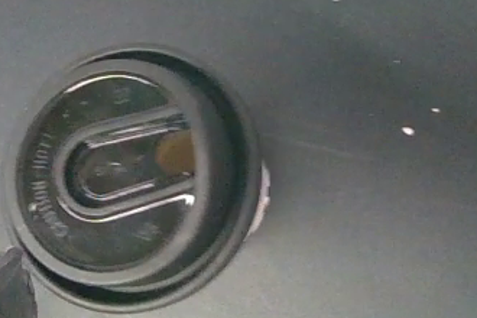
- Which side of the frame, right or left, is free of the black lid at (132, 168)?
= right
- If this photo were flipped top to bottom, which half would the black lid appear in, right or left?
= left
